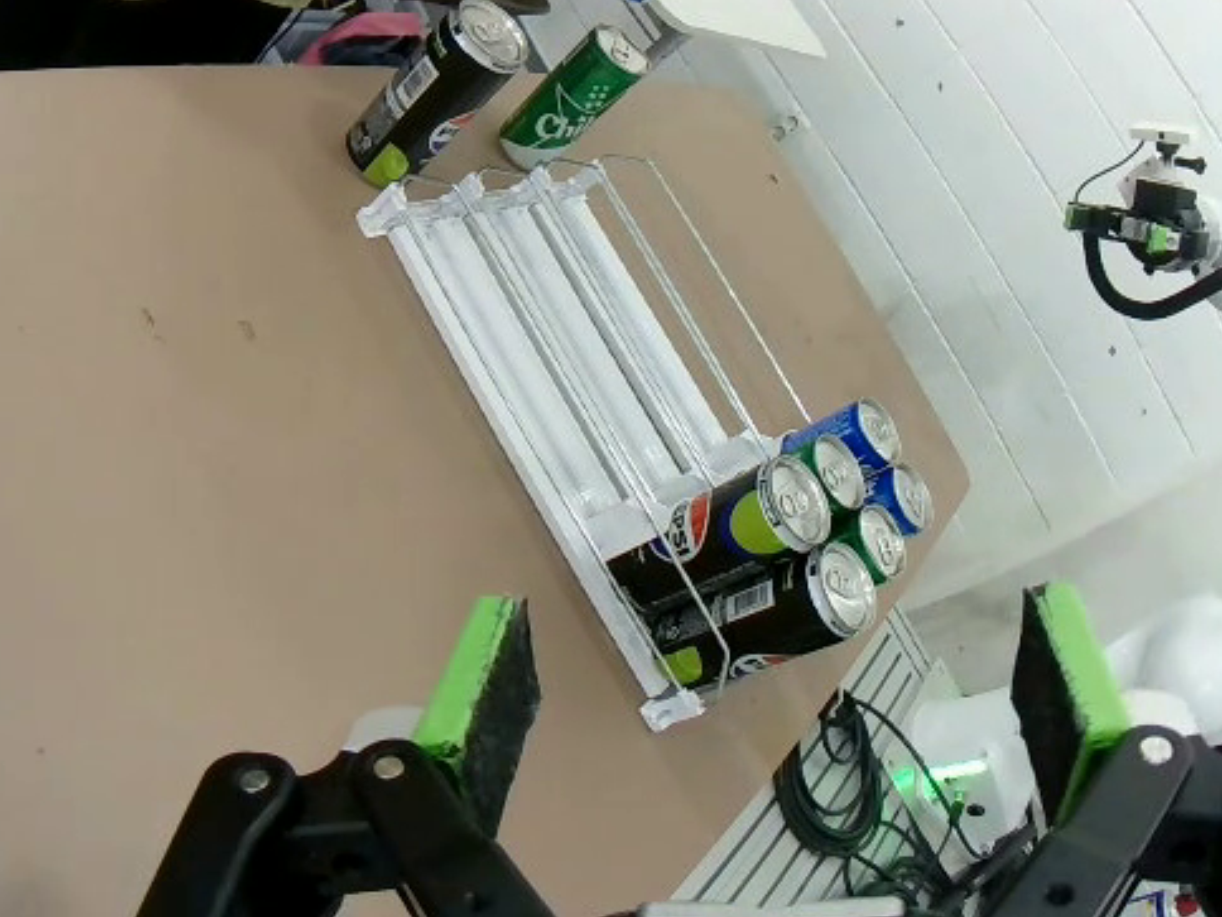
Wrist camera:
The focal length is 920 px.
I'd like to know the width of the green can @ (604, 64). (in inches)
I'd say 1.9 in.

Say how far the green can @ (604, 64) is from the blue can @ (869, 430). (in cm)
Just about 32.1 cm.

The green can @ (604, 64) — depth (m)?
I'd say 0.645 m.

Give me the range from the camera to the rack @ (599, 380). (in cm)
Around 65.4 cm.

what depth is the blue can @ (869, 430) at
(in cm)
Depth: 61.5 cm.

